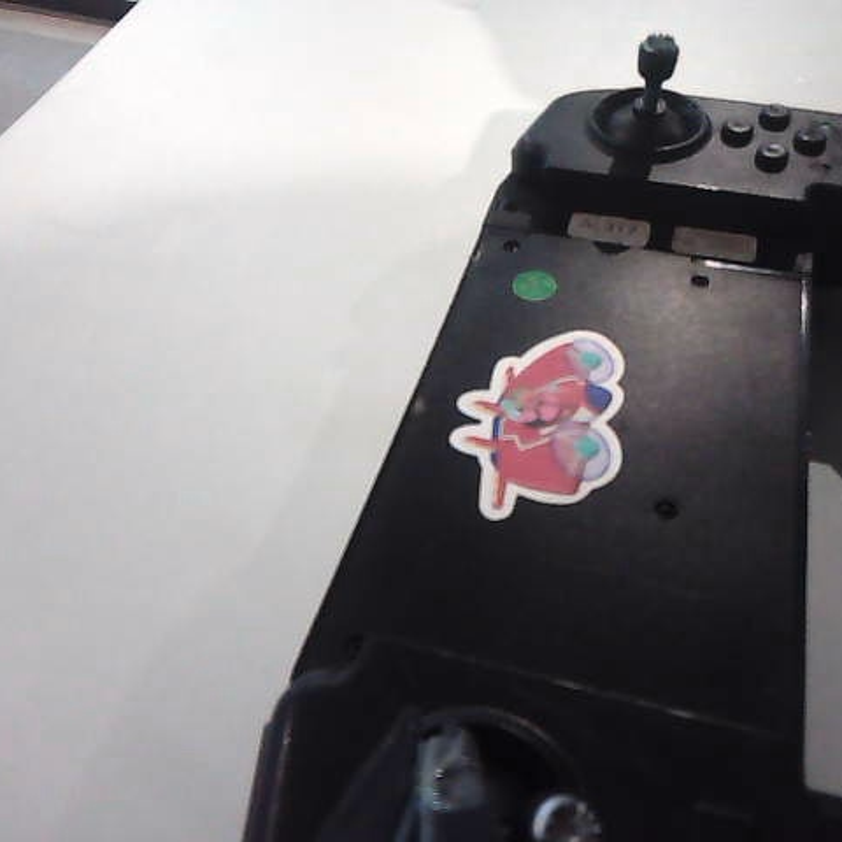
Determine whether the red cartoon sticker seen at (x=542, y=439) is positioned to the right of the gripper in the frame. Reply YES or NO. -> YES
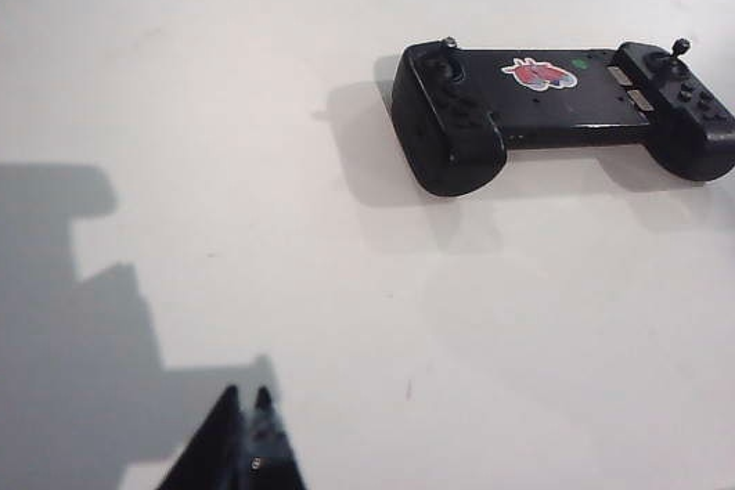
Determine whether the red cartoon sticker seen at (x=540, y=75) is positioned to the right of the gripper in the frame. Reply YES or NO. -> YES
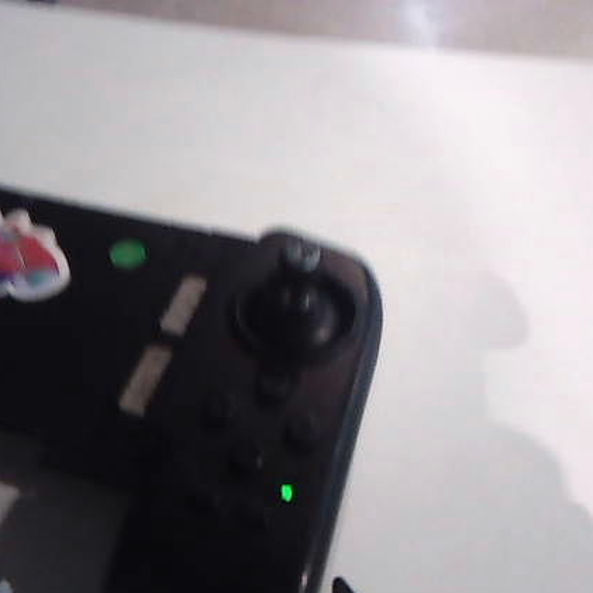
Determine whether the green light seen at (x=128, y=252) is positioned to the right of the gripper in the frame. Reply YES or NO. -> NO
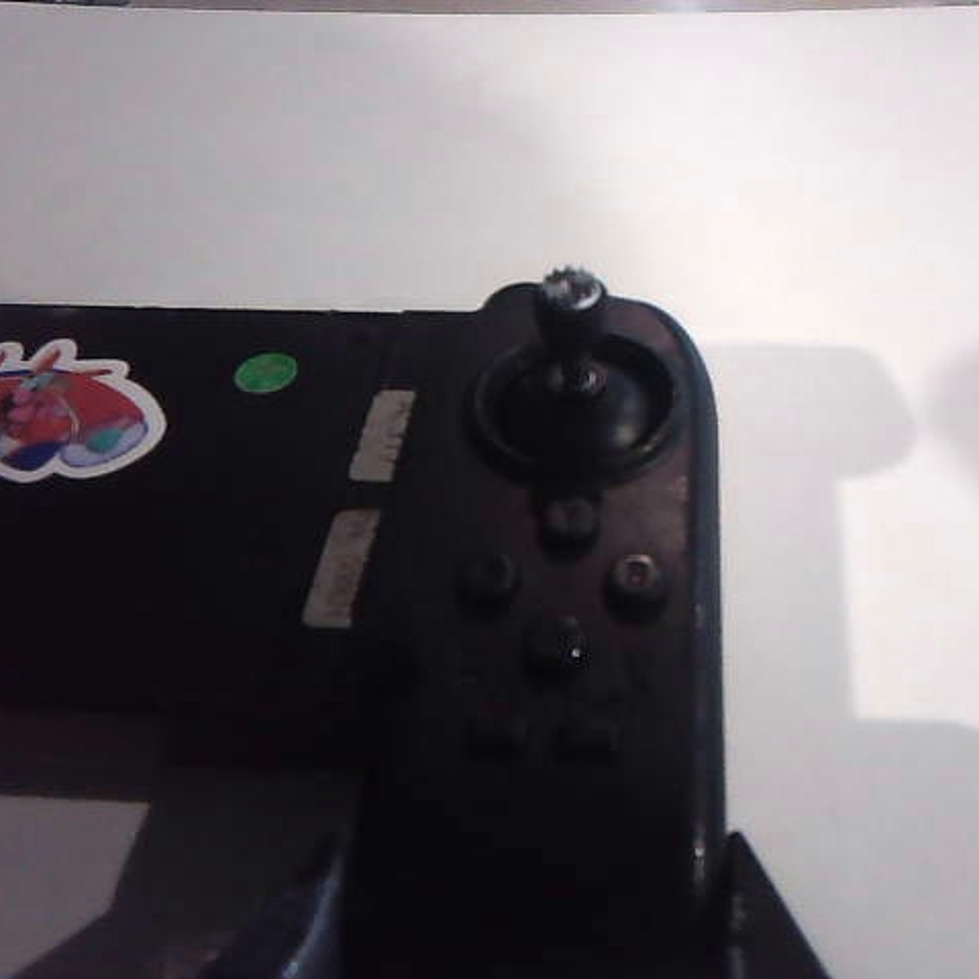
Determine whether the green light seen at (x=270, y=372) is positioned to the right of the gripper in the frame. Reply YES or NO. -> NO
